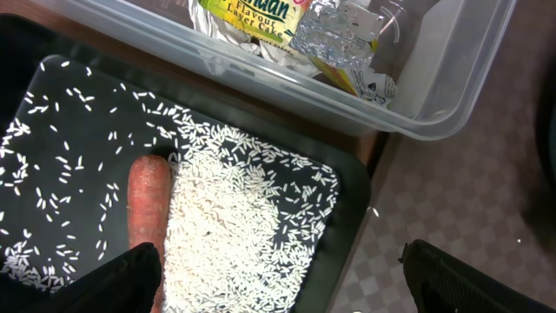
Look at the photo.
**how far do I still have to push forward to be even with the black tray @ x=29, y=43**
~15.0 centimeters.

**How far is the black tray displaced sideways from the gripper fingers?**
Left: 18.3 centimeters.

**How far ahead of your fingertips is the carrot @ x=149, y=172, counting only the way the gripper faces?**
~9.2 centimeters.

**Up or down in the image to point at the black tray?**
Up.

